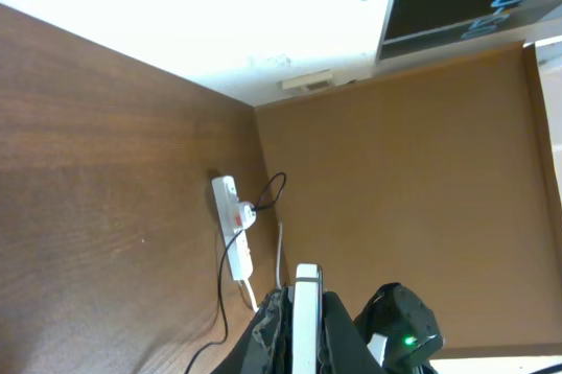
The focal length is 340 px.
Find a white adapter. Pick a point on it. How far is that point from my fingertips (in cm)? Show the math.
Where the fingertips would meet: at (306, 308), depth: about 9.5 cm
White adapter: at (236, 212), depth: about 63.8 cm
Ahead = object depth - fingertip depth = 63.8 - 9.5 = 54.3 cm
Right of the fingertips: about -13.7 cm
Down from the fingertips: about 1.1 cm
Total distance = sqrt(ahead^2 + right^2 + down^2) = sqrt(54.3^2 + (-13.7)^2 + 1.1^2) = 56.0 cm
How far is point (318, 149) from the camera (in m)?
1.016
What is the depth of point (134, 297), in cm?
39.0
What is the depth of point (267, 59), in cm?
60.8
